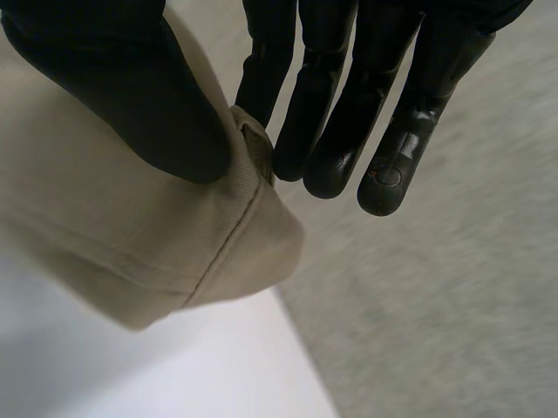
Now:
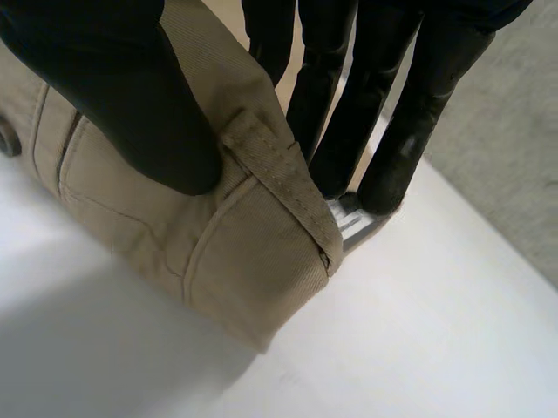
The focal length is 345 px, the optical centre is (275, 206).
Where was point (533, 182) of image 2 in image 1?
[343, 329]
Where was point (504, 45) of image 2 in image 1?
[343, 217]
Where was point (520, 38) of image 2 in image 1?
[353, 216]
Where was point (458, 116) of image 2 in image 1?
[302, 258]
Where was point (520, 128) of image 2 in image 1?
[342, 283]
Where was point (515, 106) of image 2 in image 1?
[342, 265]
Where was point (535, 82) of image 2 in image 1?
[358, 252]
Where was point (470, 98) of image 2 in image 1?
[313, 247]
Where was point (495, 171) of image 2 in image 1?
[320, 311]
